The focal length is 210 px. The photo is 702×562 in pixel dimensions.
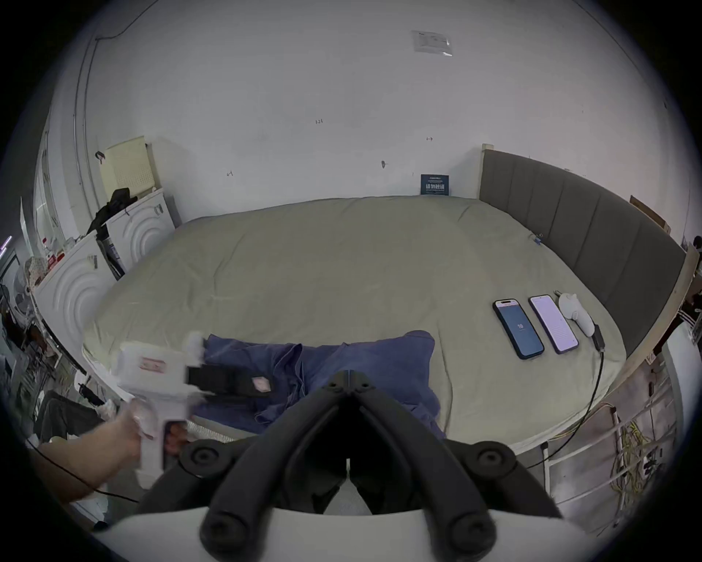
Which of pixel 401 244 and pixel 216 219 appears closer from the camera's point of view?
pixel 401 244

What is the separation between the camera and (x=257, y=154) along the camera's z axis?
1.026m

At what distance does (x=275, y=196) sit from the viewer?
119.4 cm

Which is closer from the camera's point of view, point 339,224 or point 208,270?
point 208,270

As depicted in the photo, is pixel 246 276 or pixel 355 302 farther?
pixel 246 276

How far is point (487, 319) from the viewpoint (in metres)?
0.367

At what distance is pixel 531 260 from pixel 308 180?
1165 mm

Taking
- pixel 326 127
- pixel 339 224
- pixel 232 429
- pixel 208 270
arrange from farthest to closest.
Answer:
pixel 326 127
pixel 339 224
pixel 208 270
pixel 232 429

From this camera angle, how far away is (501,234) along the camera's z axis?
1.976ft

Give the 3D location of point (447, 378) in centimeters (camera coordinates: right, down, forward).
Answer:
(15.6, 15.7, 29.0)

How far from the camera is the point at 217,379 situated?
196 mm

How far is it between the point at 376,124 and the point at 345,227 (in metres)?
0.691

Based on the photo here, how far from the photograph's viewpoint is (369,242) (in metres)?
0.645

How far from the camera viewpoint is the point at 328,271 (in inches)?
21.26

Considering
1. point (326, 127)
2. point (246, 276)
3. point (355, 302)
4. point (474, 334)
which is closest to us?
point (474, 334)

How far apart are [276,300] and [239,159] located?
3.693ft

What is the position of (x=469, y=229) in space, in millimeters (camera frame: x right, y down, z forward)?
(428, -188, 662)

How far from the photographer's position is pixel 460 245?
0.587 metres

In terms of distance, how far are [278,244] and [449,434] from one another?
704 millimetres

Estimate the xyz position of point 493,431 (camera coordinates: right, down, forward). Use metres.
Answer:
(0.209, 0.220, 0.204)

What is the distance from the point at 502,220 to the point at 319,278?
75.7cm

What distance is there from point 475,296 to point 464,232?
0.333 meters

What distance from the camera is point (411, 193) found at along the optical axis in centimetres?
114.4
